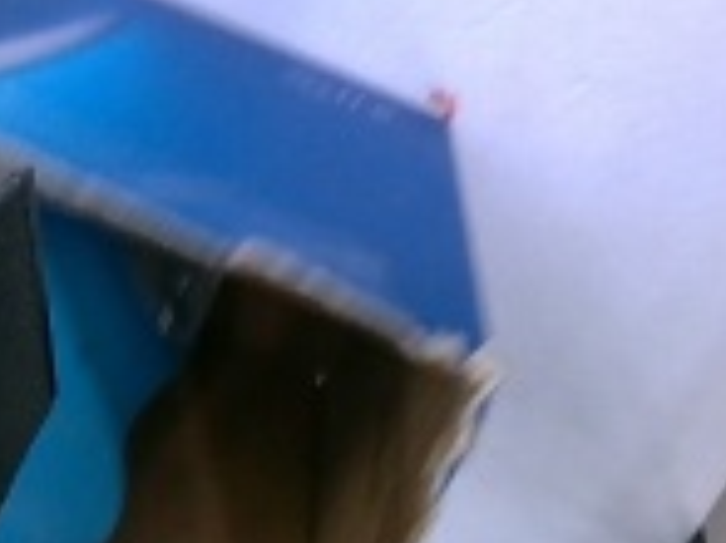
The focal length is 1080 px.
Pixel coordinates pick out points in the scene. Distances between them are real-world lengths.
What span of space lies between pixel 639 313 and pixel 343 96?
125 mm

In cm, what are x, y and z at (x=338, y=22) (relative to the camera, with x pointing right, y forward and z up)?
(-0.7, 31.4, 7.4)

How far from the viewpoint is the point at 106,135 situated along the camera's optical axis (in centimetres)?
18.3

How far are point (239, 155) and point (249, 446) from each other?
0.403 ft

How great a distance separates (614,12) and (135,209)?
7.77 inches

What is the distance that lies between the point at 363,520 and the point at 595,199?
150 mm

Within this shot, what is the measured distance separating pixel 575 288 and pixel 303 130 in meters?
0.13

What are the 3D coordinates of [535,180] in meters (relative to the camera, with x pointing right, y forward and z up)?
(0.053, 0.331, 0.028)

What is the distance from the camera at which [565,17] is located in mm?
313

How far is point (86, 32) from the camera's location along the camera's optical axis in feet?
0.79

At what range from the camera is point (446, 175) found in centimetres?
26.5

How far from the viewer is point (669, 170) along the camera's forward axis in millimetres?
330

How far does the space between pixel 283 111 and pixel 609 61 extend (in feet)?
0.38

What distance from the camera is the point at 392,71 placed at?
0.32 m

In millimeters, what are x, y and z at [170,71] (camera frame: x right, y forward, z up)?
(-43, 239, 45)

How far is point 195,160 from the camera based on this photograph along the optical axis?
0.633ft

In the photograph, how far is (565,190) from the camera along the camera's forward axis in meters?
0.33

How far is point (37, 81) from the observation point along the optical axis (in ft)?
0.63
